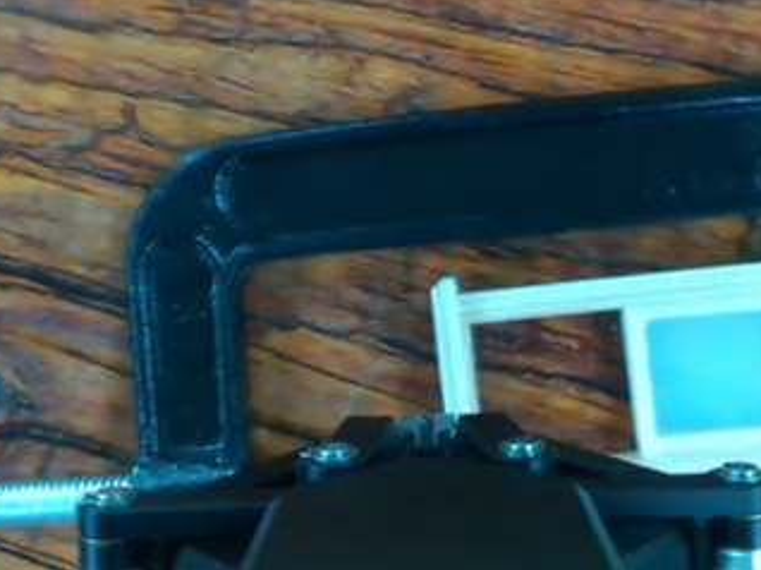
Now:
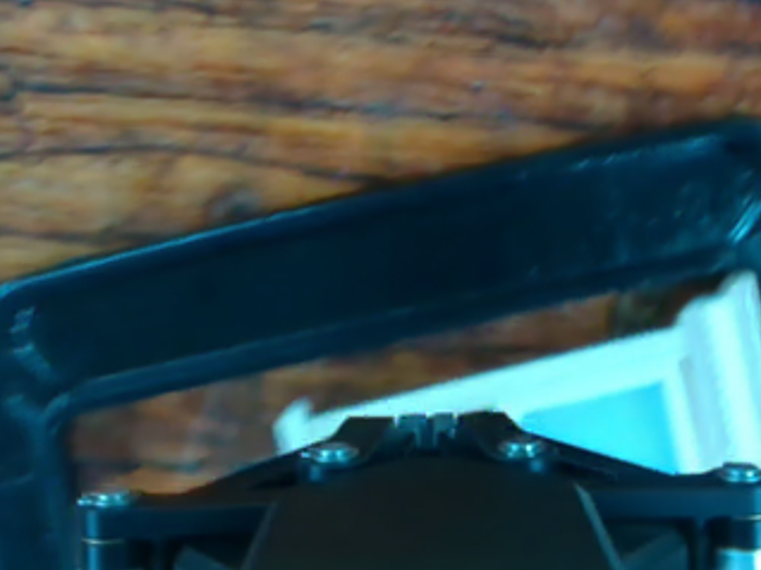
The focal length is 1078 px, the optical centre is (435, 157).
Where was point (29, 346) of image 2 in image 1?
[223, 200]
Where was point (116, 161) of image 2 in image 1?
[318, 55]
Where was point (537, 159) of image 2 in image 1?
[691, 91]
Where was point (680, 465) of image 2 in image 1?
out of view
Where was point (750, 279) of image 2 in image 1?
out of view
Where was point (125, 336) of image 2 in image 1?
[306, 203]
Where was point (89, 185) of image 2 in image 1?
[292, 73]
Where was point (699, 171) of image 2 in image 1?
out of view
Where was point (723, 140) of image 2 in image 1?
out of view
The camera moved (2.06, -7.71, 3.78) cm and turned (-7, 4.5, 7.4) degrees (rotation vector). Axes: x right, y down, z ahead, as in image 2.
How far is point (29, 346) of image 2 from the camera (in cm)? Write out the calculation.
Match in image 1: (223, 200)
Lens distortion: small
Without the rotation = (223, 200) rotated by (7, -4.5, -7.4) degrees = (132, 101)
Disparity in y = 101 - 346 = -245 px
Pixels from centre = 101 - 157 = -56 px
Depth = (focal length * move down - pixels from centre * move ahead) / disparity = (1078 * (-7.71) - (-56) * 3.78) / (-245) = (-8311.38 - (-211.68)) / (-245) = -8099.7 / (-245) = 33.1 cm
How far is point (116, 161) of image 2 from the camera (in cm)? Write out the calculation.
Match in image 1: (318, 55)
Lens distortion: small
Without the rotation = (318, 55) rotated by (7, -4.5, -7.4) degrees = (207, -60)
Disparity in y = -60 - 161 = -221 px
Pixels from centre = -60 - 157 = -217 px
Depth = (focal length * move down - pixels from centre * move ahead) / disparity = (1078 * (-7.71) - (-217) * 3.78) / (-221) = (-8311.38 - (-820.26)) / (-221) = -7491.12 / (-221) = 33.9 cm
